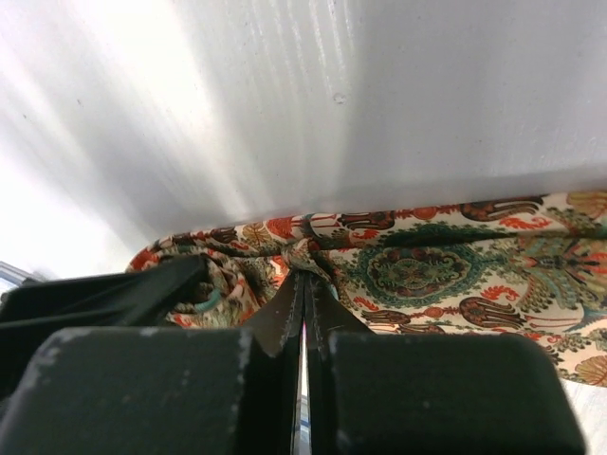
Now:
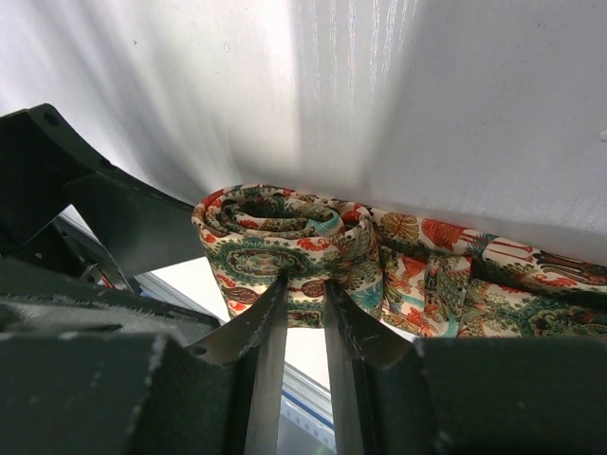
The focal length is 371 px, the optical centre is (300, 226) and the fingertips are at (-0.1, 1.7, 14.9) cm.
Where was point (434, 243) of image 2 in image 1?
[282, 237]
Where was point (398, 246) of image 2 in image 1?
[268, 251]
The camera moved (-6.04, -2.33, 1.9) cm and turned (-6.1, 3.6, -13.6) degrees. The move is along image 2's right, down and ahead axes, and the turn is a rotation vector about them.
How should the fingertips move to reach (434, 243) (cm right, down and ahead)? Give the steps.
Same point in image 1: (282, 237)
Lens distortion: small
Corrected for the turn = (282, 237) rotated by (6.1, -3.6, 13.6) degrees = (261, 190)
Shift in x = 261 - 434 = -173 px
Pixels from centre = 261 - 300 = -39 px
Depth = (focal length * move right - pixels from centre * move ahead) / shift = (371 * (-6.04) - (-39) * 1.9) / (-173) = (-2240.84 - (-74.1)) / (-173) = -2166.74 / (-173) = 12.5 cm
Right of the camera = (x - centre x) * depth / focal length = (434 - 300) * 12.5 / 371 = 4.5 cm
Down from the camera = (y - centre y) * depth / focal length = (243 - 226) * 12.5 / 371 = 0.6 cm
From the fingertips = (right, down, depth) - fingertips = (4.5, 0.6, 12.5) - (-0.1, 1.7, 14.9) = (4.6, -1.1, -2.4) cm
Would closing now pinch that exact spot? no
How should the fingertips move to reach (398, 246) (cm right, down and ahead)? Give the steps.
Same point in image 1: (268, 251)
Lens distortion: small
Corrected for the turn = (268, 251) rotated by (6.1, -3.6, 13.6) degrees = (244, 201)
Shift in x = 244 - 398 = -154 px
Pixels from centre = 244 - 300 = -56 px
Depth = (focal length * move right - pixels from centre * move ahead) / shift = (371 * (-6.04) - (-56) * 1.9) / (-154) = (-2240.84 - (-106.4)) / (-154) = -2134.44 / (-154) = 13.9 cm
Right of the camera = (x - centre x) * depth / focal length = (398 - 300) * 13.9 / 371 = 3.7 cm
Down from the camera = (y - centre y) * depth / focal length = (246 - 226) * 13.9 / 371 = 0.7 cm
From the fingertips = (right, down, depth) - fingertips = (3.7, 0.7, 13.9) - (-0.1, 1.7, 14.9) = (3.8, -1.0, -1.0) cm
Would closing now pinch that exact spot? maybe
